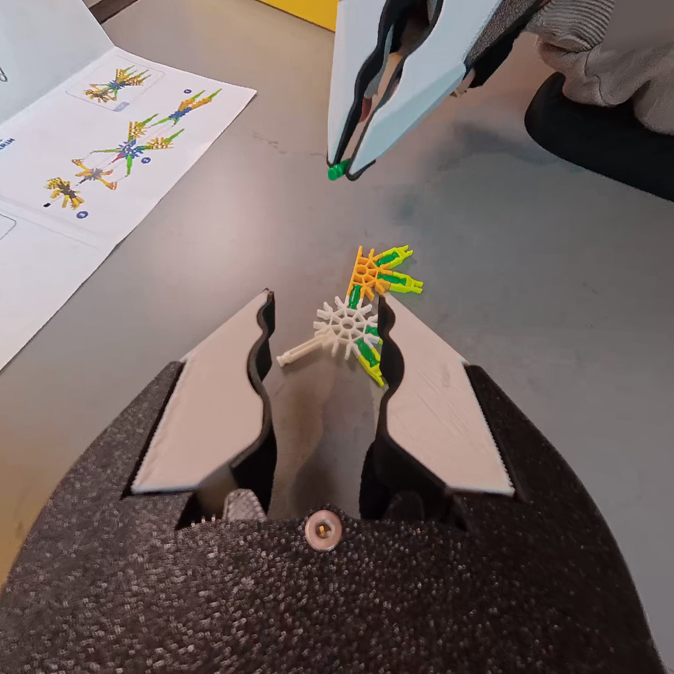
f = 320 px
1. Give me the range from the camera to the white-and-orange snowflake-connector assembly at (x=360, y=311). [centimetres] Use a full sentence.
From the lens, the white-and-orange snowflake-connector assembly at (x=360, y=311) is about 18 centimetres away.
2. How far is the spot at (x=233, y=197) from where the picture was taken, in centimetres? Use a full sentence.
From the lens, the spot at (x=233, y=197) is about 22 centimetres away.
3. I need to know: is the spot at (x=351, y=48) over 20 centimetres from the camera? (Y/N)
N.
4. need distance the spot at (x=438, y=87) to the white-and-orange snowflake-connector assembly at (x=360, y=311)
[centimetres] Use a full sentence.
As the crow flies, the spot at (x=438, y=87) to the white-and-orange snowflake-connector assembly at (x=360, y=311) is 11 centimetres.
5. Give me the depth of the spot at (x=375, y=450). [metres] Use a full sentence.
In this image, the depth of the spot at (x=375, y=450) is roughly 0.08 metres.
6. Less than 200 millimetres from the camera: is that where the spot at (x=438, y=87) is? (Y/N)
Y.
